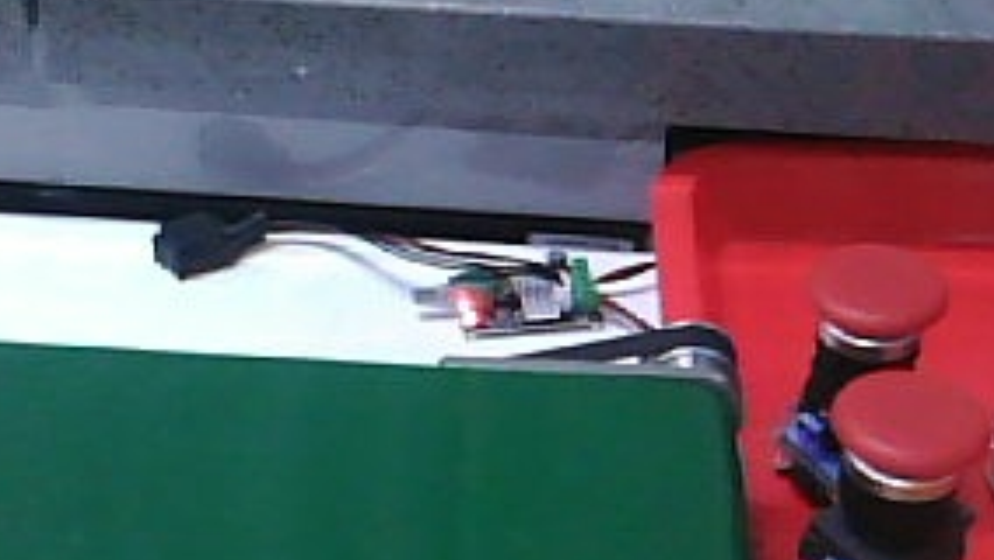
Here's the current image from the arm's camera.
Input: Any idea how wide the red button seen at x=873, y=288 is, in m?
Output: roughly 0.035 m
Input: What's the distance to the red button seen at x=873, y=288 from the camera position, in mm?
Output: It's roughly 465 mm from the lens.
